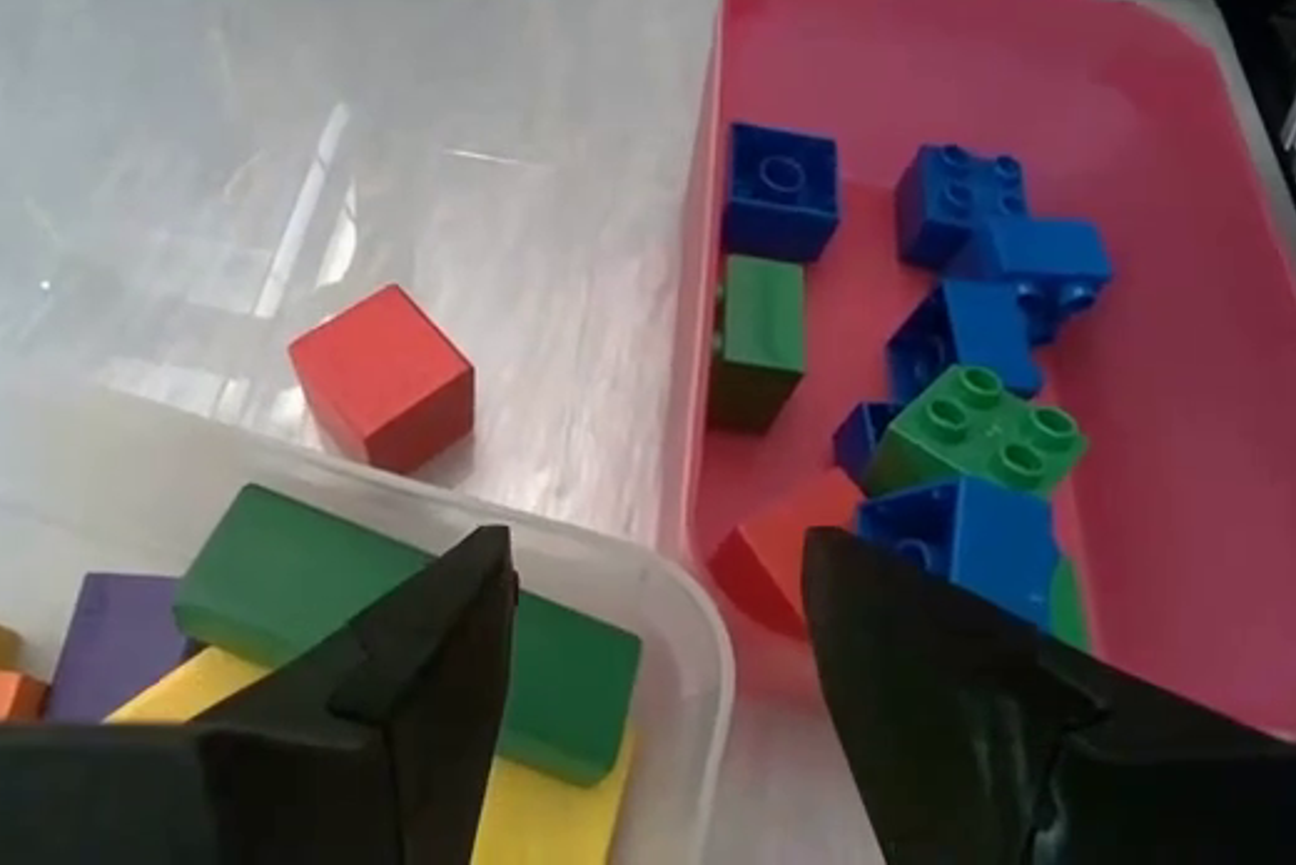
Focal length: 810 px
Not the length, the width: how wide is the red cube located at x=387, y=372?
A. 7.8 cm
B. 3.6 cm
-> B
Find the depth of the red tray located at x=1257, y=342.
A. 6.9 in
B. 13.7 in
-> A
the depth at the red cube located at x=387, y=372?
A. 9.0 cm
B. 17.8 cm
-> B
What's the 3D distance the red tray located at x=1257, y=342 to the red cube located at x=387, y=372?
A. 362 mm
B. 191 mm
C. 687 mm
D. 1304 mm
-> B
